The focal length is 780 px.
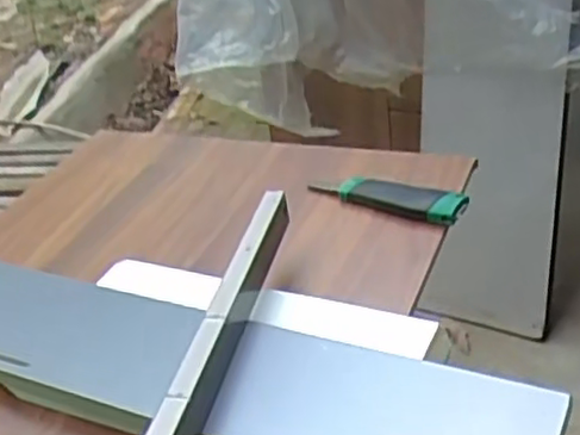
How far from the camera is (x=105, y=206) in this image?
0.836 metres

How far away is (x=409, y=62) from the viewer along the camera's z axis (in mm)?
1457

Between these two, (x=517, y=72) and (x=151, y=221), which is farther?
(x=517, y=72)

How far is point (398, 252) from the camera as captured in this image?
67.4 cm

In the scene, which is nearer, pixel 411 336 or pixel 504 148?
pixel 411 336

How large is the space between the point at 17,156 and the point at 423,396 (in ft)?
7.290

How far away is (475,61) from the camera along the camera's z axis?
1.313m

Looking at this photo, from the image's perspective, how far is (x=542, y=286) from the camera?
54.73 inches

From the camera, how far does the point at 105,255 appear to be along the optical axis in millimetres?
783

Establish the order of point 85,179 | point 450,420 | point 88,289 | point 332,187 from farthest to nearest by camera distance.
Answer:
point 85,179, point 332,187, point 88,289, point 450,420

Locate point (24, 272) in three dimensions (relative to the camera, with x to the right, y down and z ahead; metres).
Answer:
(-0.224, 0.046, 0.696)

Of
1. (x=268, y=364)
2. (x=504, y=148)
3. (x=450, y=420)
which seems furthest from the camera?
(x=504, y=148)

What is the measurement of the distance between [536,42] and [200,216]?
0.735 m

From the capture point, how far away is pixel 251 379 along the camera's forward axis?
1.929ft

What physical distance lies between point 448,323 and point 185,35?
0.776 m

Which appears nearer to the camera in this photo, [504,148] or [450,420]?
[450,420]

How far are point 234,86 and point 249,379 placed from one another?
1029mm

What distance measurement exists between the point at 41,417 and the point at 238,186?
33.7 cm

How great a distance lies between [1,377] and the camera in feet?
1.964

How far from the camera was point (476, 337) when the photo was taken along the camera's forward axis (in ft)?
4.646

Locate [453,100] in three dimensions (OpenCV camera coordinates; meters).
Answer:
(0.284, -0.204, 1.324)

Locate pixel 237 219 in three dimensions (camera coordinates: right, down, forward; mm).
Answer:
(-49, 2, 763)

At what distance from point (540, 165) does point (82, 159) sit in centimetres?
76.0
